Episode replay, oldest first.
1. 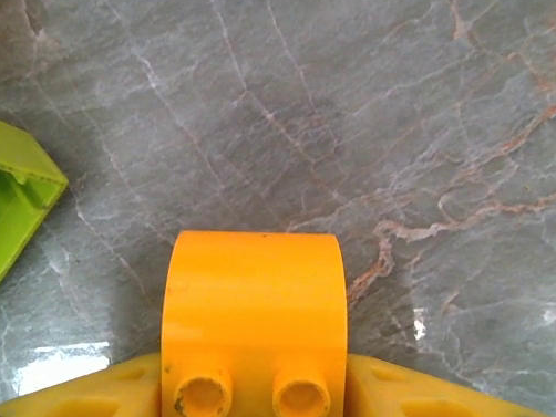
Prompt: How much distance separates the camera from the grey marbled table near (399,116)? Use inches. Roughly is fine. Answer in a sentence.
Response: From where the picture was taken, the grey marbled table near (399,116) is about 3 in away.

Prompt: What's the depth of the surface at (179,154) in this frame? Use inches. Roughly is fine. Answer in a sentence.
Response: The estimated depth of the surface at (179,154) from the camera is 3 in.

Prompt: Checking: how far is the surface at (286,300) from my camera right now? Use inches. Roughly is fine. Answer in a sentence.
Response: Seen from the camera, the surface at (286,300) lies at a depth of 3 in.

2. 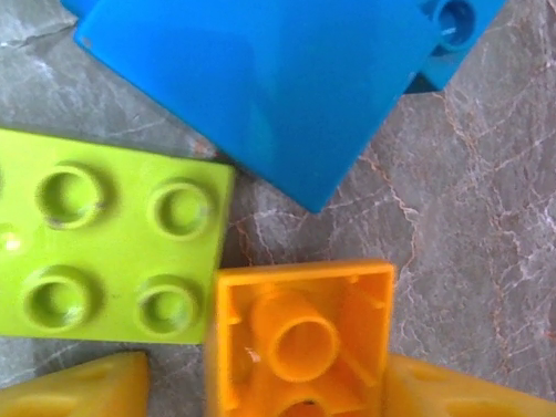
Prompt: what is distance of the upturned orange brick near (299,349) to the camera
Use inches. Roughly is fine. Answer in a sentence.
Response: The camera sees the upturned orange brick near (299,349) at a depth of 3 in.

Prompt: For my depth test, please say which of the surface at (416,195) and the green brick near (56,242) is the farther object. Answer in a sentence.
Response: Of the surface at (416,195) and the green brick near (56,242), the more distant from the viewpoint is the surface at (416,195).

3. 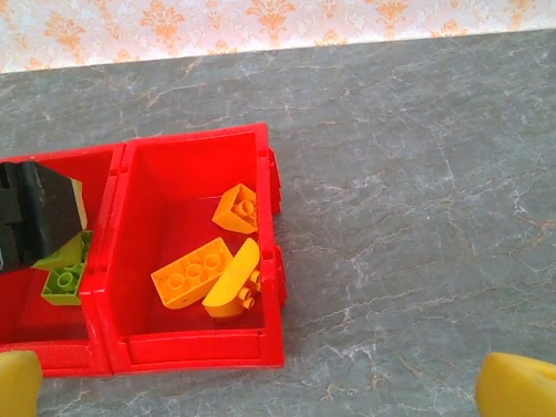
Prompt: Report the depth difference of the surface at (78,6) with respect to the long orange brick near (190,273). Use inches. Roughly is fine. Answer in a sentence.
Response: The distance from the camera to the surface at (78,6) exceeds that to the long orange brick near (190,273) by 8 in.

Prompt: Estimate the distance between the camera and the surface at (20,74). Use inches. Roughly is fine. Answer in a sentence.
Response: Looking through the camera, the surface at (20,74) is about 23 in away.

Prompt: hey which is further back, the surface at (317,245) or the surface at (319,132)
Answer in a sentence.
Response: Depth comparison of the surface at (317,245) and the surface at (319,132): the farther is the surface at (319,132).

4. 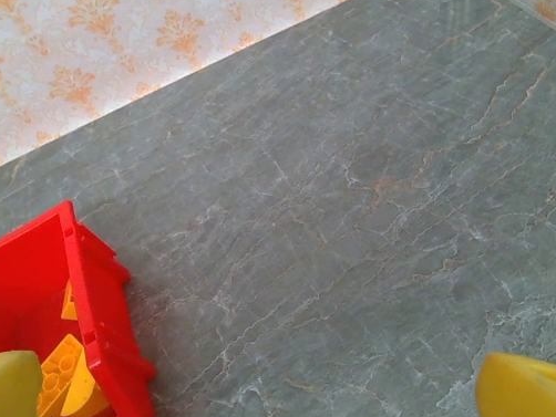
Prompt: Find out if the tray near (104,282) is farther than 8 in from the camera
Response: yes

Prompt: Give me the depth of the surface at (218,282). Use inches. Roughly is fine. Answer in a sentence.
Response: The range from the camera to the surface at (218,282) is 13 in.

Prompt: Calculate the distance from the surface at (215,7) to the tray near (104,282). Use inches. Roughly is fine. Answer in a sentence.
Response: The straight-line distance between the surface at (215,7) and the tray near (104,282) is 14 in.

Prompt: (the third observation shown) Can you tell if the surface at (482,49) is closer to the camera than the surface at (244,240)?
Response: no

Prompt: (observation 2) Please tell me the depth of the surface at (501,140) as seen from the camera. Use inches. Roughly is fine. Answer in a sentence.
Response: In camera coordinates, the surface at (501,140) has a depth of 4 in.

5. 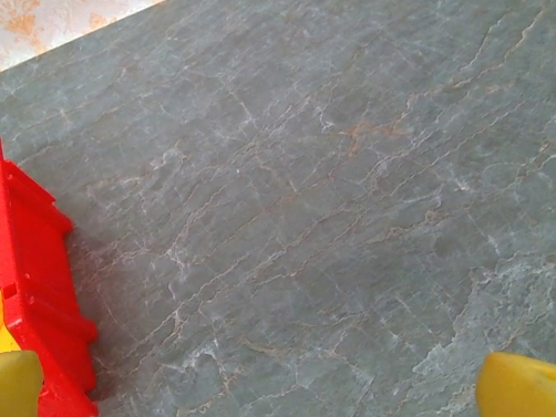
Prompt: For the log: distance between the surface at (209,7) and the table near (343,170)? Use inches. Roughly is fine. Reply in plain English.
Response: Straight-line distance, the surface at (209,7) to the table near (343,170): 10 in.

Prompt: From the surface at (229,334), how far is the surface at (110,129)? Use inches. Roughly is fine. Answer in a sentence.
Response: Going straight from the surface at (229,334) to the surface at (110,129) covers 8 in.

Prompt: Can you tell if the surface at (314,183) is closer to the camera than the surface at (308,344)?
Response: no

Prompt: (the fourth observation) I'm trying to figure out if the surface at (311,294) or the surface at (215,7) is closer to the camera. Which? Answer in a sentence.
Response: Measured from the camera, the closer of the surface at (311,294) and the surface at (215,7) is the surface at (311,294).

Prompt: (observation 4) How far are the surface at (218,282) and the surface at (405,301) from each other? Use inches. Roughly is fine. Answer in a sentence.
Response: The segment joining the surface at (218,282) and the surface at (405,301) has a length of 5 in.

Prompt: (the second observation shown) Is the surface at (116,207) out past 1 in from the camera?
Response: yes

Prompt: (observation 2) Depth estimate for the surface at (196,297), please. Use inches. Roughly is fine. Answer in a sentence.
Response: In camera coordinates, the surface at (196,297) has a depth of 3 in.

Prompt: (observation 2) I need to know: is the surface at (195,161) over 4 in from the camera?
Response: no

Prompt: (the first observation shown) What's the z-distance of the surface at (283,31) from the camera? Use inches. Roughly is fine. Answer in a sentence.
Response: From where the picture was taken, the surface at (283,31) is about 3 in away.

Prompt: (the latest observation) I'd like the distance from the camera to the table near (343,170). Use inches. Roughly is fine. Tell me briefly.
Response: The scene depth at the table near (343,170) is 12 in.

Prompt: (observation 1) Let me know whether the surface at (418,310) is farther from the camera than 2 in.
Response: yes

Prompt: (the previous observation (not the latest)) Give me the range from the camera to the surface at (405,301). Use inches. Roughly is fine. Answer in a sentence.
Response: The estimated depth of the surface at (405,301) from the camera is 11 in.

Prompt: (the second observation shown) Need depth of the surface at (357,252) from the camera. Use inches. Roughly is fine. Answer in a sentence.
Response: The image puts the surface at (357,252) at a depth of 4 in.

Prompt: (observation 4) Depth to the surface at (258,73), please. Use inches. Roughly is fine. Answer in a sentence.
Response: The surface at (258,73) appears at a camera distance of 19 in.

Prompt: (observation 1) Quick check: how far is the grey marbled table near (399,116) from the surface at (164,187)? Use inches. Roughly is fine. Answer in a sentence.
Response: The grey marbled table near (399,116) and the surface at (164,187) sit about 2 in from each other.

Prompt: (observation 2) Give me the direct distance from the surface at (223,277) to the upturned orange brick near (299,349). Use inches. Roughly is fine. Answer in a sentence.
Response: Taking depth into account, the surface at (223,277) and the upturned orange brick near (299,349) are 1 in apart.

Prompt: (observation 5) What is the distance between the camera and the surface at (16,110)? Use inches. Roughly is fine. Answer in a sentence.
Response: The distance between the lens and the surface at (16,110) is 16 in.

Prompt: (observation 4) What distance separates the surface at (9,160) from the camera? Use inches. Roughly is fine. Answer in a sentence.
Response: The image puts the surface at (9,160) at a depth of 21 in.

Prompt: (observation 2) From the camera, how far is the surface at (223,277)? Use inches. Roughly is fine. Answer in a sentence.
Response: The camera is separated from the surface at (223,277) by 3 in.

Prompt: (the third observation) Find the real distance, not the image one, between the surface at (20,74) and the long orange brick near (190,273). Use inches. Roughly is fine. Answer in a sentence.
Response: The Euclidean distance from the surface at (20,74) to the long orange brick near (190,273) measures 18 in.

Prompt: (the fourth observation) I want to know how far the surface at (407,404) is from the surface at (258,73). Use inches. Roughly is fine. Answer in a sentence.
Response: The distance separating the surface at (407,404) and the surface at (258,73) is roughly 14 in.

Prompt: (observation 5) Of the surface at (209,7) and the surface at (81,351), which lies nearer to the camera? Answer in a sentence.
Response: Out of the surface at (209,7) and the surface at (81,351), closest to the camera is the surface at (81,351).

